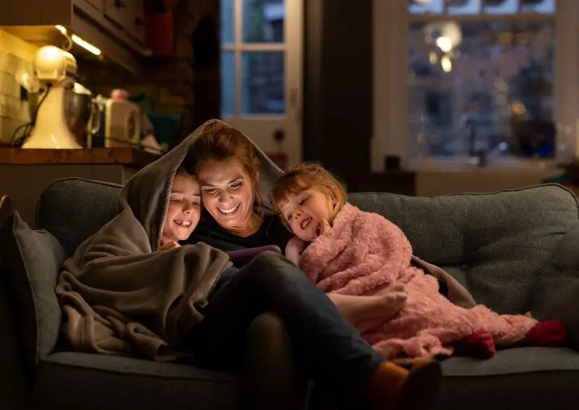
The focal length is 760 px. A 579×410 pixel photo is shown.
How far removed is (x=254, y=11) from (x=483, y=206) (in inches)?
108

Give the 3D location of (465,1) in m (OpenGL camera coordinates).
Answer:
(1.05, 1.22, -4.54)

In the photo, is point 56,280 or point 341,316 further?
point 56,280

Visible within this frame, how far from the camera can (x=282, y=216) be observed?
207 cm

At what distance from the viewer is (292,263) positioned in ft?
5.48

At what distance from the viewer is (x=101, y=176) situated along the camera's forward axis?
2.90 m

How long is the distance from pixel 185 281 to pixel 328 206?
17.7 inches

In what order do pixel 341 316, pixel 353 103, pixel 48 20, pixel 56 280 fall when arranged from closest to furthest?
pixel 341 316, pixel 56 280, pixel 48 20, pixel 353 103

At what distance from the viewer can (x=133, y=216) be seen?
1972 millimetres

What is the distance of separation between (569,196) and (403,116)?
2.35 m

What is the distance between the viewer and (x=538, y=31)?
451 centimetres

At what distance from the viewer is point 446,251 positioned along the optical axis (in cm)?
219

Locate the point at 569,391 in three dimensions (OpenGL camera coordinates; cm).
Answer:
(59, -40, -161)

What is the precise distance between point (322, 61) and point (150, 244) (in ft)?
8.29

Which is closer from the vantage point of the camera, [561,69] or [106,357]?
[106,357]

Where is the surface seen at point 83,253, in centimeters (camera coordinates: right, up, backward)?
(-53, -12, -196)

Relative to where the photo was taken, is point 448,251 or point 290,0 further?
point 290,0

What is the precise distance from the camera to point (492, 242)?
2193 millimetres

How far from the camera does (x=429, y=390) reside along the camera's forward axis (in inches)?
57.7

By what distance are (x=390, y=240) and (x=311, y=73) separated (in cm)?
256

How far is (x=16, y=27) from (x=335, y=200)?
1.65 metres

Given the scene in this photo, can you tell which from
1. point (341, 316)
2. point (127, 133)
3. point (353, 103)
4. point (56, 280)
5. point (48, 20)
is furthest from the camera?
point (353, 103)

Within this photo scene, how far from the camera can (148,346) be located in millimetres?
1700
